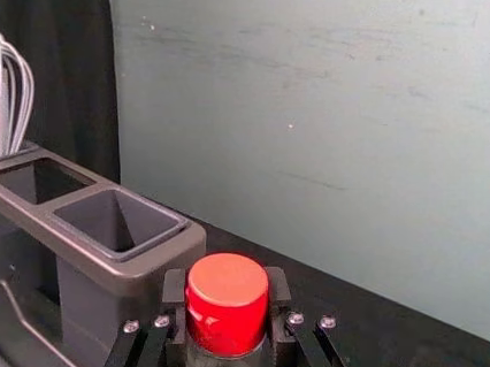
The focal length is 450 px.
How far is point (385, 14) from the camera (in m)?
0.653
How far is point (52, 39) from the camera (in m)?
0.924
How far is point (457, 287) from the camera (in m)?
0.692
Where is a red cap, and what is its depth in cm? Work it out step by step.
Pixel: (227, 303)
Endpoints: (186, 306), (268, 306)
Apparent size = 268 - 186 = 82 px
Actual size ≈ 2.5 cm
Distance = focal length * actual size / apparent size = 450 * 2.5 / 82 = 13.7 cm
